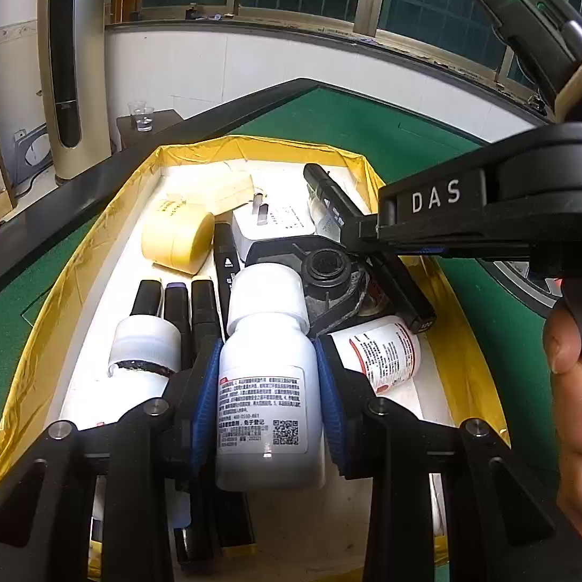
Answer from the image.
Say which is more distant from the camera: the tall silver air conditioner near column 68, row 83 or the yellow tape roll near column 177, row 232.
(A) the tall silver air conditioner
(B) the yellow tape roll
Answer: (A) the tall silver air conditioner
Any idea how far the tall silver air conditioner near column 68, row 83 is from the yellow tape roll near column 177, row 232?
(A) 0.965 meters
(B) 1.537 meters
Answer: (B) 1.537 meters
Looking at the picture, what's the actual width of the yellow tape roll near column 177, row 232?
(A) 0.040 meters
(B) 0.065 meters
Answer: (A) 0.040 meters
